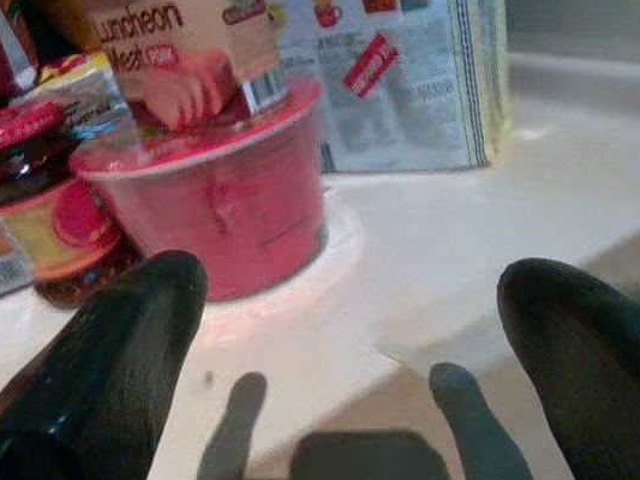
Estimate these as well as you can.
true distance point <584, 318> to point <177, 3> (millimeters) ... 186
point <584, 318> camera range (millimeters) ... 75
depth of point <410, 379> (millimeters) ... 182
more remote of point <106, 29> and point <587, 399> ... point <106, 29>
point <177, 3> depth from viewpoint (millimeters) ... 192
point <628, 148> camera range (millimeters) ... 288
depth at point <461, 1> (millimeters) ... 252
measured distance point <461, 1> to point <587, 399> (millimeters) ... 234
